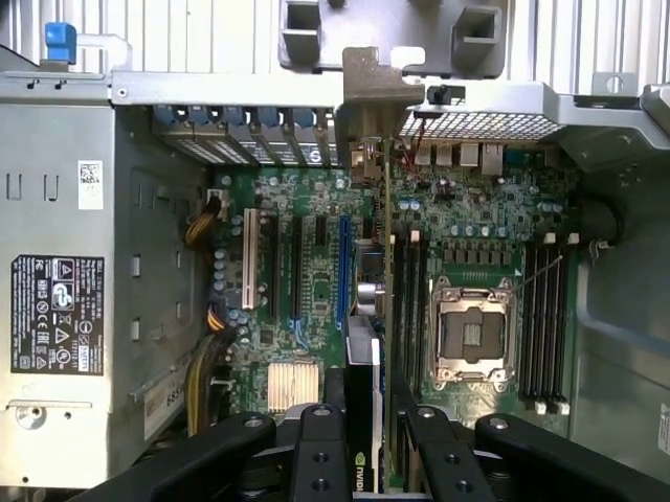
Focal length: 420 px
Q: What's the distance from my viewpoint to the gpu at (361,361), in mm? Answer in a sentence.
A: Looking through the camera, the gpu at (361,361) is about 137 mm away.
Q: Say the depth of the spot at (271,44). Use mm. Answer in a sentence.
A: In this image, the depth of the spot at (271,44) is roughly 376 mm.
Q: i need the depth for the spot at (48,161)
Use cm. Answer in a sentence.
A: The spot at (48,161) appears at a camera distance of 21.7 cm.
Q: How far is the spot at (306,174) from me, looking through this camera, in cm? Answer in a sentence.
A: The depth of the spot at (306,174) is 36.0 cm.
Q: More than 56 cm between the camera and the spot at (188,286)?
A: no
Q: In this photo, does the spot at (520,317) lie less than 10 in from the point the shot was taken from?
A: no
